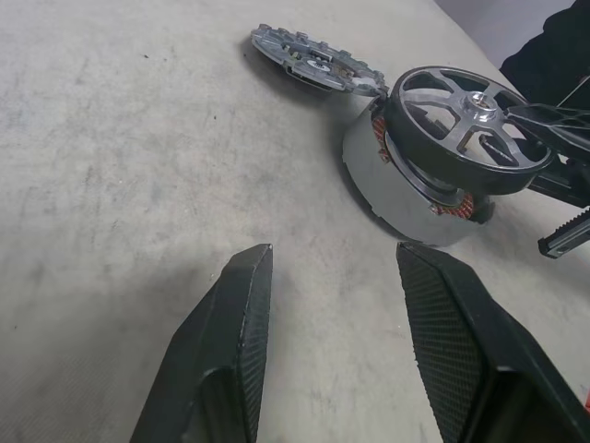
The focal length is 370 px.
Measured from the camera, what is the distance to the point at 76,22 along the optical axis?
156mm

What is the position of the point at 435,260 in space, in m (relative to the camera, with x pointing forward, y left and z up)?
(0.082, -0.031, -0.009)

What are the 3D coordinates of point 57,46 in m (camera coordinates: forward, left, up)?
(0.143, 0.095, 0.070)

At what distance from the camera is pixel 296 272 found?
136 mm

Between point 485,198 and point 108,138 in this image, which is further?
point 485,198

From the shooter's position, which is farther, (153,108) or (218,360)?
(153,108)

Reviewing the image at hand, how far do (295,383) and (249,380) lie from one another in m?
0.044

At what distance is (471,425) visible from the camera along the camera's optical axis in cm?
6.4

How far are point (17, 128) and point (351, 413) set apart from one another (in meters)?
0.140

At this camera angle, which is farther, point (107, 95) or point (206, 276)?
point (107, 95)

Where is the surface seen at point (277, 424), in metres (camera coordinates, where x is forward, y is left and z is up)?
(0.100, 0.005, -0.056)

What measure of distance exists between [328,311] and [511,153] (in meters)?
0.114

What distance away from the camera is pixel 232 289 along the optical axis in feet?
0.285

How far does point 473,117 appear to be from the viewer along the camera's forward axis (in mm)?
175

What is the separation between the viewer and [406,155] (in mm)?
172

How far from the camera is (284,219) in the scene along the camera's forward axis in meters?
0.149

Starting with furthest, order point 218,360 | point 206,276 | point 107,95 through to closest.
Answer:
point 107,95, point 206,276, point 218,360

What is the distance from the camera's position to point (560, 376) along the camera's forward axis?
60mm

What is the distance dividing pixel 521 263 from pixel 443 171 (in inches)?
4.11

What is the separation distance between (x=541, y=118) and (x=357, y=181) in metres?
0.094

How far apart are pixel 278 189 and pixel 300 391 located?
0.267 ft

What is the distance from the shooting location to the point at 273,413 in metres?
0.101

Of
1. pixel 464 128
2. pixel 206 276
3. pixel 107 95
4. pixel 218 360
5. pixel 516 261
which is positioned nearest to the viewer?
pixel 218 360
